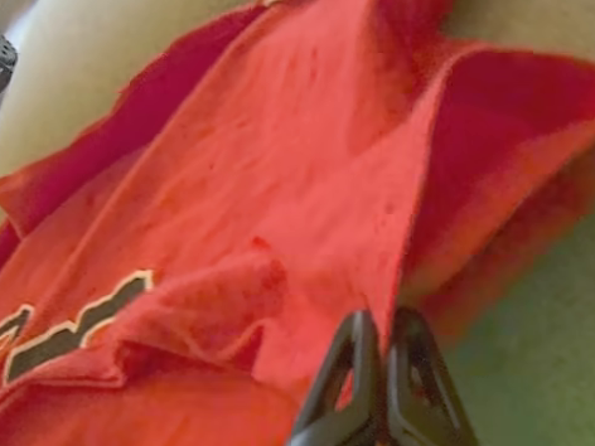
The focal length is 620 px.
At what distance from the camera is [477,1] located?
7.33 inches

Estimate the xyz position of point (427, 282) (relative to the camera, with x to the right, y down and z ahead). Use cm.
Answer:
(2.4, 1.1, 11.4)

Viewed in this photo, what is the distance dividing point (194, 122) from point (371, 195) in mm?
138

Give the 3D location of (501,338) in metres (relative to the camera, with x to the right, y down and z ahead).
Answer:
(0.040, 0.023, 0.118)

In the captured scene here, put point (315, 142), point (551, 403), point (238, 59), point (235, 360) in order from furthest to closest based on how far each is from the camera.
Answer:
point (238, 59)
point (315, 142)
point (235, 360)
point (551, 403)

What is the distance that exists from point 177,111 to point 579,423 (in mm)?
210

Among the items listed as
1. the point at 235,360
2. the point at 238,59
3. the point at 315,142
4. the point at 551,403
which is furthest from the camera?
the point at 238,59

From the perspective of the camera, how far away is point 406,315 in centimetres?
10.4

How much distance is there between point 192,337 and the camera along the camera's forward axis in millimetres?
150

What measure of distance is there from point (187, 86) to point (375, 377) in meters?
0.20

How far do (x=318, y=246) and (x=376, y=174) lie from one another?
19 mm

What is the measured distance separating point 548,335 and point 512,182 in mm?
30

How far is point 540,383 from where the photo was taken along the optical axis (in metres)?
0.11

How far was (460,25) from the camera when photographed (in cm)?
18.4

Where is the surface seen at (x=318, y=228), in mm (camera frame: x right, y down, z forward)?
(5, 1, 133)

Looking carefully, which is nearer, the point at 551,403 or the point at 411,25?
the point at 551,403

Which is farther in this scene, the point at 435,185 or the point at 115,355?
the point at 115,355

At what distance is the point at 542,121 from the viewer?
12.6 cm

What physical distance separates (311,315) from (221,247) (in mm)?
67

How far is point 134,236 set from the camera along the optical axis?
22.9 centimetres

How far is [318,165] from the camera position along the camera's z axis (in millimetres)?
172

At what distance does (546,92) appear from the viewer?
0.12 m

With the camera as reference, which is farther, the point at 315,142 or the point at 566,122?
the point at 315,142
